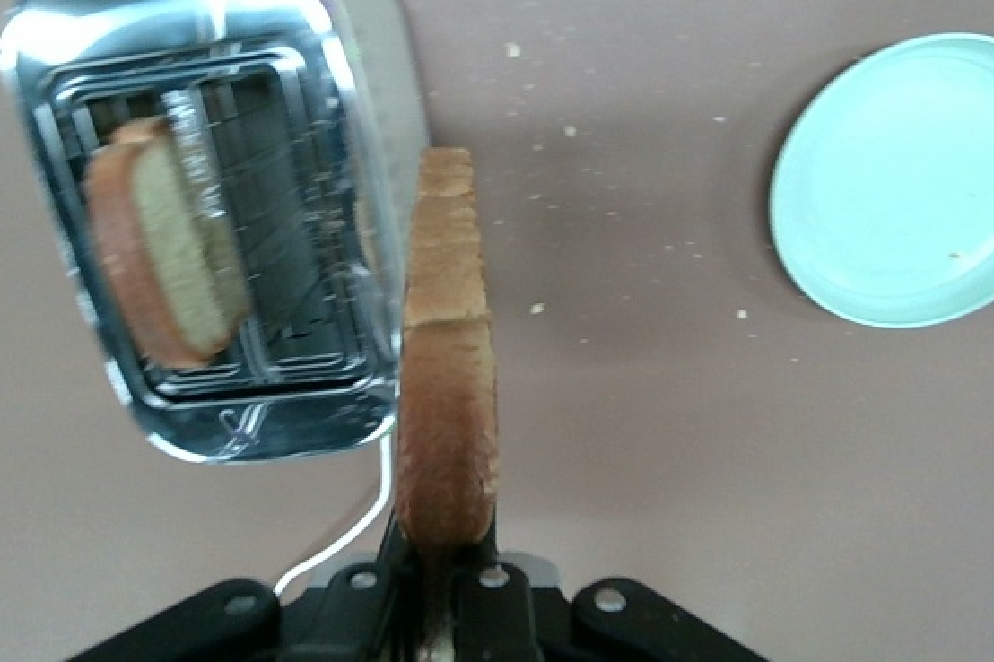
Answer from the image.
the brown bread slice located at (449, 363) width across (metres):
0.02
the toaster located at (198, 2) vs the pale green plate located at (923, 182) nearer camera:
toaster
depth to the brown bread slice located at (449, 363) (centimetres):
14
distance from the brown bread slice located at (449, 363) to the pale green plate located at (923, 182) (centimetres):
46
